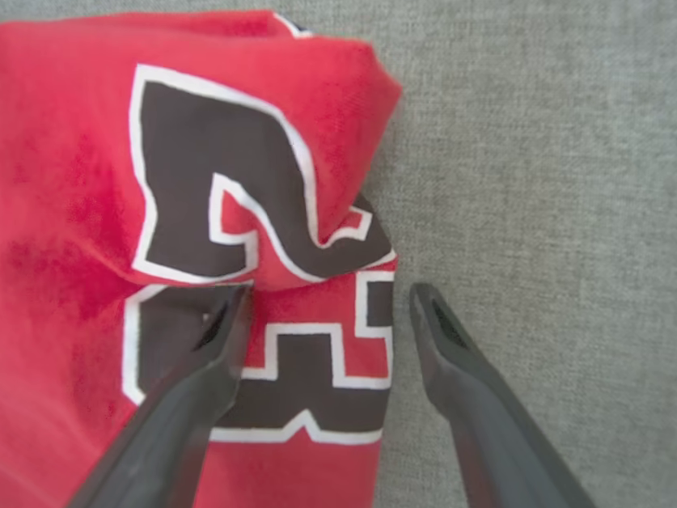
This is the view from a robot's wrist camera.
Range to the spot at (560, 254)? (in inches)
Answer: 3.5 in
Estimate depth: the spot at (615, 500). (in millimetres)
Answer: 88 mm
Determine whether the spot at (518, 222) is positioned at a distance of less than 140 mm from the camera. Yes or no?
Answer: yes
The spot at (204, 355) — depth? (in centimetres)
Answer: 7.9 cm
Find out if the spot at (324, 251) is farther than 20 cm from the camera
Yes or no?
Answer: no
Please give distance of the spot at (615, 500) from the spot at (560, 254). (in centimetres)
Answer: 5.8 cm
